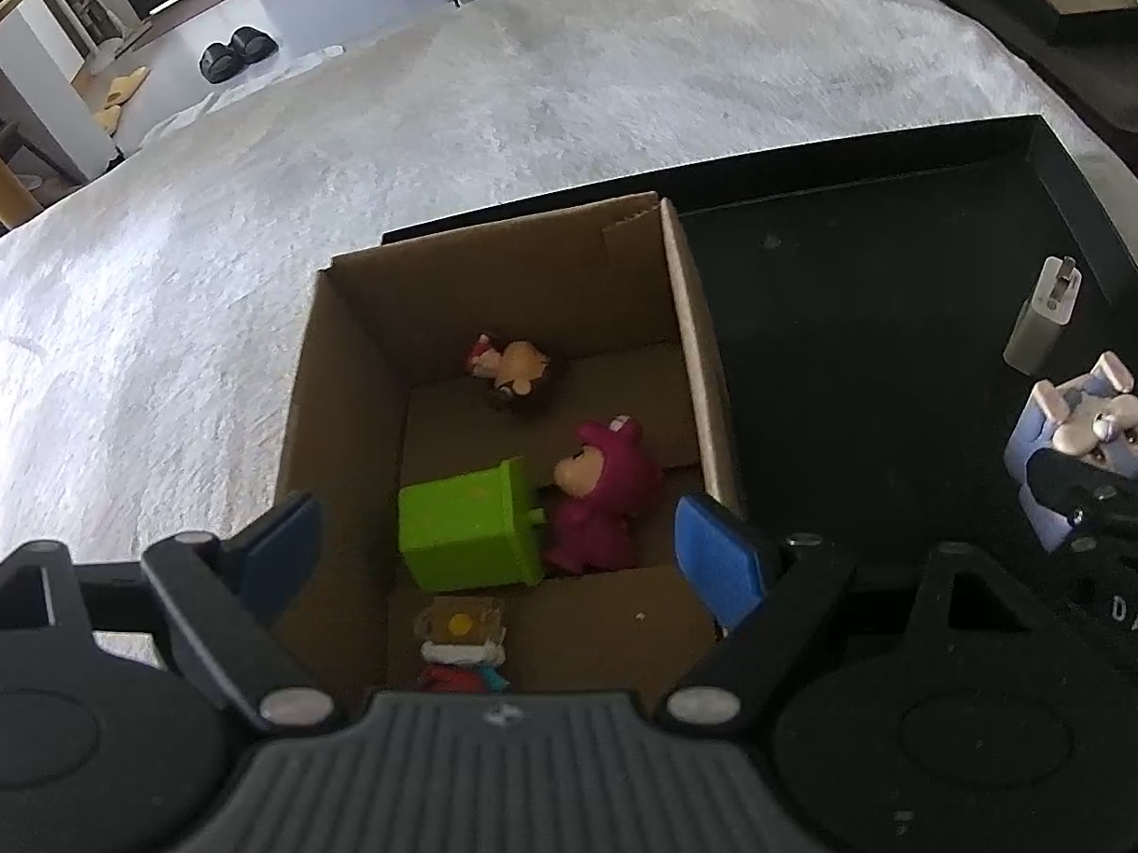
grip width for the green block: 2.2 inches.
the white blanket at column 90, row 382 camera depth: 18.4 inches.
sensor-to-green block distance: 9.8 inches.
